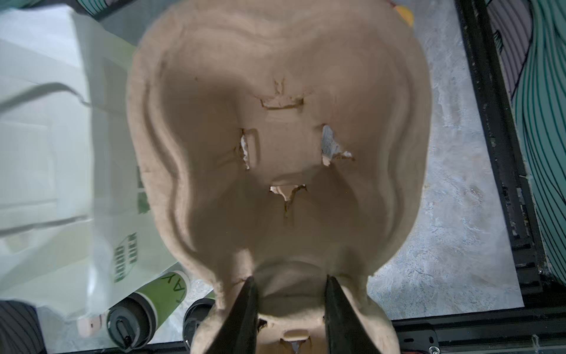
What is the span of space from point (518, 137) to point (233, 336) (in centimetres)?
46.0

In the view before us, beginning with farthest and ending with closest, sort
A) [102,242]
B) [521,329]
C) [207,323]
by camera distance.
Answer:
[521,329] → [102,242] → [207,323]

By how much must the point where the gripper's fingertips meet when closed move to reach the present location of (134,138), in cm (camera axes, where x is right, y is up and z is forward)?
(-5.2, 6.2, -2.8)

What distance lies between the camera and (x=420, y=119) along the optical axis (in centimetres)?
6.4

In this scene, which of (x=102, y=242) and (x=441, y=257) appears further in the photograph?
(x=441, y=257)

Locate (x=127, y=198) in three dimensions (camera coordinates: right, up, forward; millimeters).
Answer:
(-135, -18, 163)

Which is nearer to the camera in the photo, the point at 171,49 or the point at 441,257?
the point at 171,49

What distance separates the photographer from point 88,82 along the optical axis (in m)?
0.14

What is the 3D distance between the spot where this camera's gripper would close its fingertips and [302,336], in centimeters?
2.3

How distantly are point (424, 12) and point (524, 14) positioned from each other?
13.6cm

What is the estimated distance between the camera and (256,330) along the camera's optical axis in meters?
0.09

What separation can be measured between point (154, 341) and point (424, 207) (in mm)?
649

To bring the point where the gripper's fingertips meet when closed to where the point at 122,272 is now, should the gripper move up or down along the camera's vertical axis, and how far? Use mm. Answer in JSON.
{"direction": "down", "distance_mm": 26}

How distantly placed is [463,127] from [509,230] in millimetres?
169

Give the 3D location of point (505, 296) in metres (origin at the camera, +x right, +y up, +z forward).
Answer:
(0.344, -0.185, 0.318)

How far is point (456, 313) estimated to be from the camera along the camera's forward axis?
0.33 meters

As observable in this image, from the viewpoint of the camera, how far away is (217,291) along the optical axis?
0.292ft

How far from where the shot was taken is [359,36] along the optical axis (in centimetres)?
6.1

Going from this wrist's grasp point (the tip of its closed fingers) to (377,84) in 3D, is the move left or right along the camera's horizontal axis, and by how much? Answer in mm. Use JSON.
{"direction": "right", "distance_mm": 31}

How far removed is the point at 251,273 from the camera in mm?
88

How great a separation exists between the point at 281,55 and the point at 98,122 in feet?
0.51

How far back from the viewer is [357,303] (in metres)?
0.09

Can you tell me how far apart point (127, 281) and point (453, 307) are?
1.516ft

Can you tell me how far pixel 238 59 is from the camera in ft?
0.23

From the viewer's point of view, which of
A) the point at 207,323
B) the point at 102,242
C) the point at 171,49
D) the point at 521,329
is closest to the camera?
the point at 171,49

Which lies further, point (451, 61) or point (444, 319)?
point (444, 319)

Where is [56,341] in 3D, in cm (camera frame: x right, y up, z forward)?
(-64.0, -42.4, 54.1)
